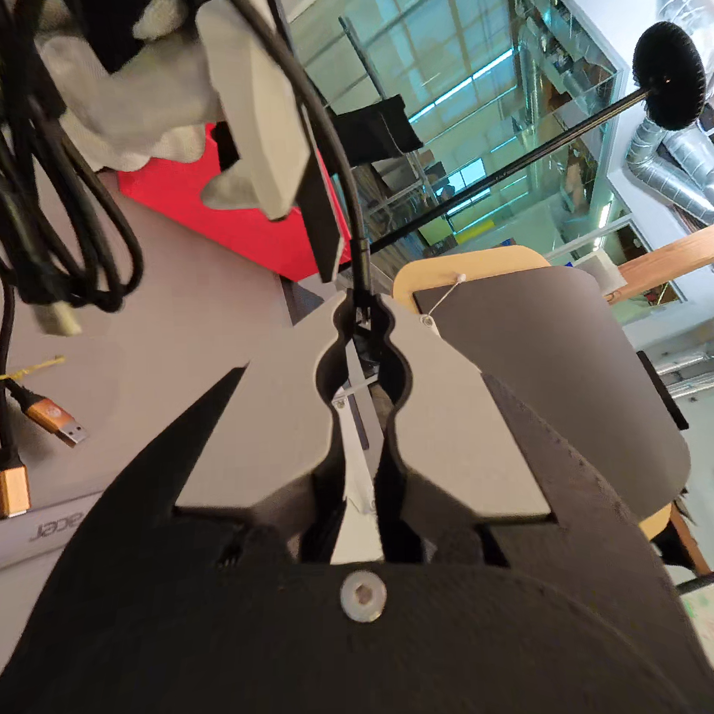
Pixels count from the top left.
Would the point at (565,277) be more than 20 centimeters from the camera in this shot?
Yes
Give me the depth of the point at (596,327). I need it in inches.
The point at (596,327) sits about 19.0 inches away.
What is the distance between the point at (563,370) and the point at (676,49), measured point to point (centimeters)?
It's about 171.4 centimeters.
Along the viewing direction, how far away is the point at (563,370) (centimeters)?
About 42.1 centimeters.
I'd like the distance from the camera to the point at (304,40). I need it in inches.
It's roughly 171.9 inches from the lens.
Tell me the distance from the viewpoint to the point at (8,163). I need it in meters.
Close to 0.092 meters.
